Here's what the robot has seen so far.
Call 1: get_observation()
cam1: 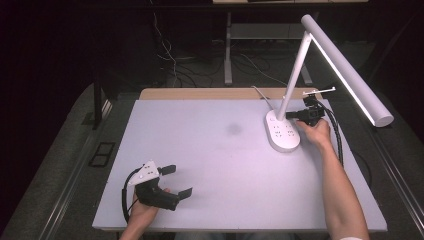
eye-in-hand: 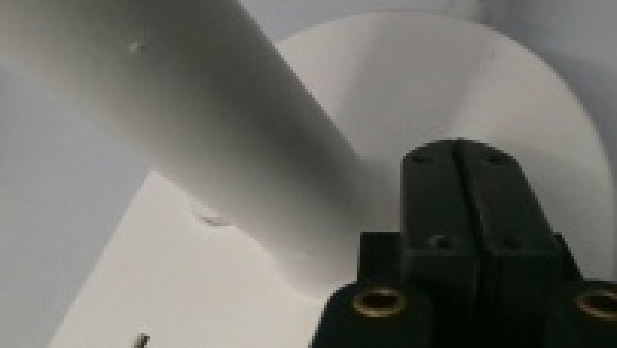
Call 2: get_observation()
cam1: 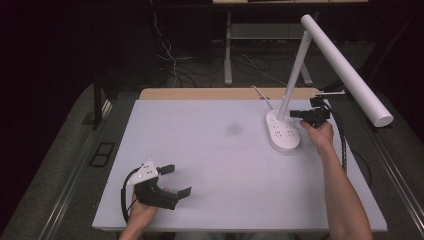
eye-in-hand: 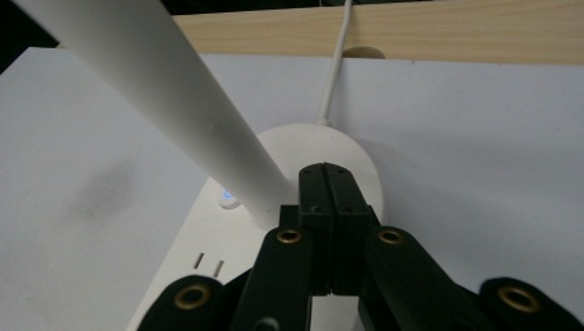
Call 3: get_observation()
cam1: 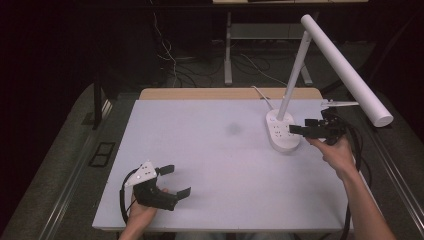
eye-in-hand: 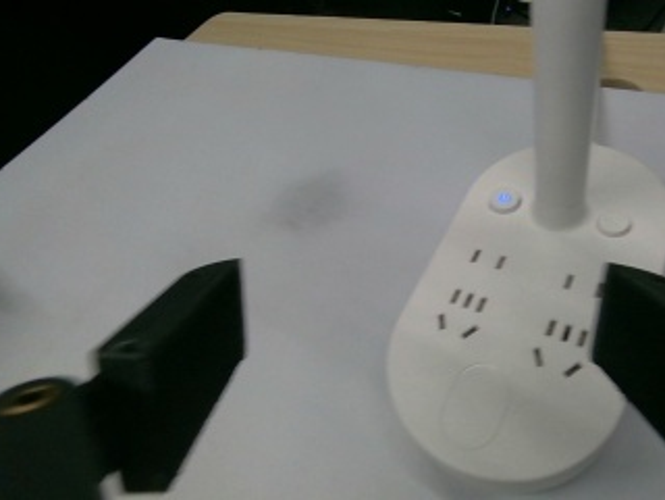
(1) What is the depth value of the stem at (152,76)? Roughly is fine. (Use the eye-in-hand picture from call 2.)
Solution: about 69 millimetres
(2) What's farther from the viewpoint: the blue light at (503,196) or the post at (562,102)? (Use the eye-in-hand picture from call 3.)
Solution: the blue light
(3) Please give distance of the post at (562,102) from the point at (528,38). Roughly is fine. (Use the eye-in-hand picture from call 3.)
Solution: about 235 millimetres
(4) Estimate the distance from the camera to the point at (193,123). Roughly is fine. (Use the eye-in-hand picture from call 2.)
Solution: about 81 millimetres
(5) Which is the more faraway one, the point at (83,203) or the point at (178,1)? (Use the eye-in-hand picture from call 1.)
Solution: the point at (83,203)
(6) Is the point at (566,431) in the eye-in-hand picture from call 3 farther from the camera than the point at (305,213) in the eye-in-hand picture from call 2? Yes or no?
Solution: yes
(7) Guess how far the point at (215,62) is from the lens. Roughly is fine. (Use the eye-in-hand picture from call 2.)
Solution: about 272 millimetres
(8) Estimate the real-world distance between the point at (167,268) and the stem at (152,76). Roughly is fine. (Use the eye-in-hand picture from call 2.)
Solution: about 107 millimetres
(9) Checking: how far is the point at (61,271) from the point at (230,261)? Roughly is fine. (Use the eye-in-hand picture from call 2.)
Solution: about 159 millimetres
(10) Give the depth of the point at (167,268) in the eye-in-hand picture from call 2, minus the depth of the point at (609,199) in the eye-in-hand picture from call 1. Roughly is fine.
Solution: 40 millimetres
